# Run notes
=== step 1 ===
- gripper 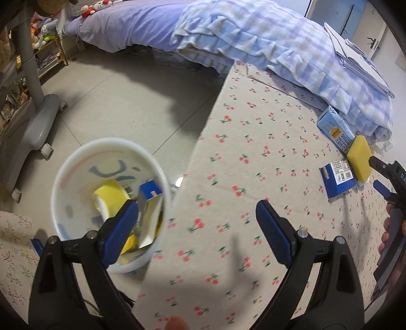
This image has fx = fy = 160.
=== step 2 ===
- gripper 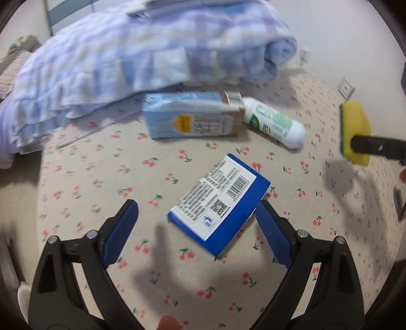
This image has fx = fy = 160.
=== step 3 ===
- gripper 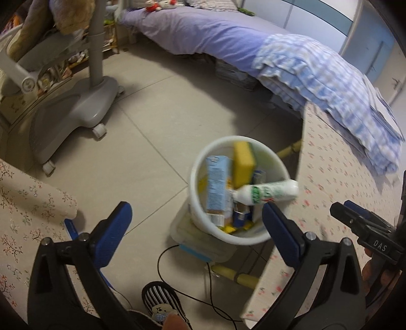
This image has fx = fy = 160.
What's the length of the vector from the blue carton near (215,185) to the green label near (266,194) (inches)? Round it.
Around 3 in, point to point.
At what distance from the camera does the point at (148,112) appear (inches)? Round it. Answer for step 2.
6 in.
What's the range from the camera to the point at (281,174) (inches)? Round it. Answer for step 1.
Around 8 in.
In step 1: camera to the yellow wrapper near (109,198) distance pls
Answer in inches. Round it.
Its depth is about 10 in.
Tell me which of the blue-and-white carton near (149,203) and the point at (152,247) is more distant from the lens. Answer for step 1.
The blue-and-white carton near (149,203) is the more distant one.
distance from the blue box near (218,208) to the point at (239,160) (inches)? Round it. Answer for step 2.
Estimated: 2 in.
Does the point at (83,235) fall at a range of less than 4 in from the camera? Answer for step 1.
No
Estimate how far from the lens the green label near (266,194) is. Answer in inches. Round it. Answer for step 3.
Maybe 9 in.
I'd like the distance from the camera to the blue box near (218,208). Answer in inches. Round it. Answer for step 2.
The depth is 5 in.
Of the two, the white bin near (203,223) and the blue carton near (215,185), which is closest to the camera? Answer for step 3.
Closer: the white bin
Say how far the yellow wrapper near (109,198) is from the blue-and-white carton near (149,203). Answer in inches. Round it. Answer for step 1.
That's roughly 4 in.
